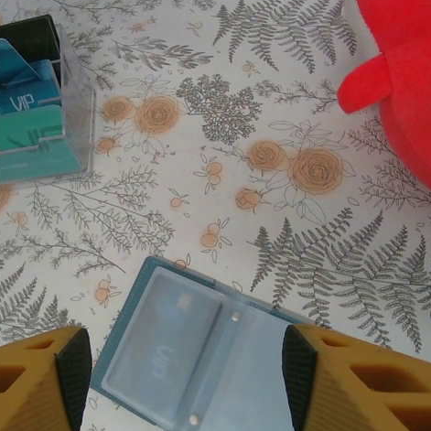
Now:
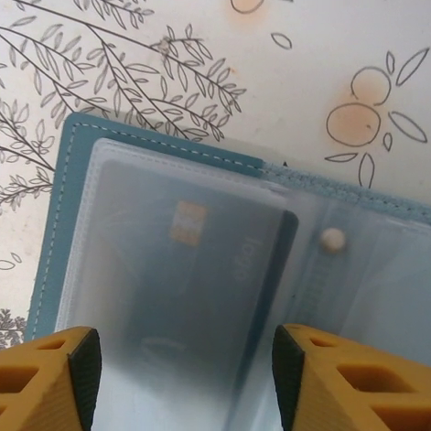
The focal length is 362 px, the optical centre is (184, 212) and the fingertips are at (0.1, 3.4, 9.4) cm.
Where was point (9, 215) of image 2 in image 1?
[82, 277]
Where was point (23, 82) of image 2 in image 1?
[96, 227]
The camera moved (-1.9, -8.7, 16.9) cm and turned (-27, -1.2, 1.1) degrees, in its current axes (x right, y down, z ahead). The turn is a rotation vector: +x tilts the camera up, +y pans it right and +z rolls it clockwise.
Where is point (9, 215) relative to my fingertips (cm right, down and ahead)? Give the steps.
Same point in image 1: (82, 277)
Lens distortion: small
With the camera's turn undone = (82, 277) rotated by (27, 1.2, -1.1) degrees = (87, 105)
Shift in y = 105 - 215 = -110 px
Pixels from centre = 105 - 212 = -107 px
Depth = (focal length · move down - pixels from centre · move ahead) / shift = (362 · (-8.7) - (-107) · 16.9) / (-110) = (-3149.4 - (-1808.3)) / (-110) = -1341.1 / (-110) = 12.2 cm
Right of the camera = (x - centre x) · depth / focal length = (9 - 184) · 12.2 / 362 = -5.9 cm
Down from the camera = (y - centre y) · depth / focal length = (215 - 212) · 12.2 / 362 = 0.1 cm
From the fingertips = (right, down, depth) - fingertips = (-5.9, 0.1, 12.2) - (0.1, 3.4, 9.4) = (-6.0, -3.3, 2.8) cm
Between the fingers? no
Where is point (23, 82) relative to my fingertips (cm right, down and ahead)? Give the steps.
Same point in image 1: (96, 227)
Lens distortion: small
With the camera's turn undone = (96, 227) rotated by (27, 1.2, -1.1) degrees = (95, 48)
Shift in x = 95 - 23 = 72 px
Pixels from centre = 95 - 184 = -89 px
Depth = (focal length · move right - pixels from centre · move ahead) / shift = (362 · (-1.9) - (-89) · 16.9) / 72 = (-687.8 - (-1504.1)) / 72 = 816.3 / 72 = 11.3 cm
Right of the camera = (x - centre x) · depth / focal length = (23 - 184) · 11.3 / 362 = -5.0 cm
Down from the camera = (y - centre y) · depth / focal length = (82 - 212) · 11.3 / 362 = -4.1 cm
From the fingertips = (right, down, depth) - fingertips = (-5.0, -4.1, 11.3) - (0.1, 3.4, 9.4) = (-5.1, -7.5, 1.9) cm
Between the fingers? no
